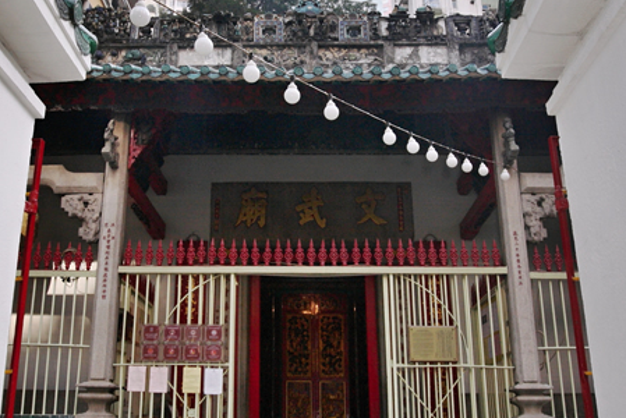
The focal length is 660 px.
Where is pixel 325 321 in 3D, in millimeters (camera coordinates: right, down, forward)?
(176, 1676, 9816)

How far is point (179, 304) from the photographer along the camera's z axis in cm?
730

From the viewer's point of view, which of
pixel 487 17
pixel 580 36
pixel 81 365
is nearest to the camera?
pixel 580 36

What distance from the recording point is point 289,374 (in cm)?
959

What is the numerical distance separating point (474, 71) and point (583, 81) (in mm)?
4830

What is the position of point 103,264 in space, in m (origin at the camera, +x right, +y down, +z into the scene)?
(-2.37, 0.63, 7.40)

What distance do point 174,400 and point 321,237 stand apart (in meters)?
3.34

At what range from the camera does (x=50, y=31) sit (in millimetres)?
2819

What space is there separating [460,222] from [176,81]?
453 cm

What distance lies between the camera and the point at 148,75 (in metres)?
7.61

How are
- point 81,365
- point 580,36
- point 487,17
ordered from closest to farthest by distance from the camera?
1. point 580,36
2. point 81,365
3. point 487,17

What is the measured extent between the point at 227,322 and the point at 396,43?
4.67m

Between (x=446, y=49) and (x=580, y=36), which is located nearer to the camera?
(x=580, y=36)

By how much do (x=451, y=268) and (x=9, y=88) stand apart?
18.6ft

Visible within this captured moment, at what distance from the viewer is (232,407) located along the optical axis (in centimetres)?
695

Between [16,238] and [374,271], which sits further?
[374,271]

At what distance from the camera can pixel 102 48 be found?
950 cm

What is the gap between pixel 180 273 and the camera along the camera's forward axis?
24.9ft

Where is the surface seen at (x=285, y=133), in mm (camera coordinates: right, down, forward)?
(-412, -1091, 9521)

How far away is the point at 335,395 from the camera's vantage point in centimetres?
948

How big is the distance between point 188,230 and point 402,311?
3.63 m

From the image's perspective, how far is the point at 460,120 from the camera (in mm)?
8192
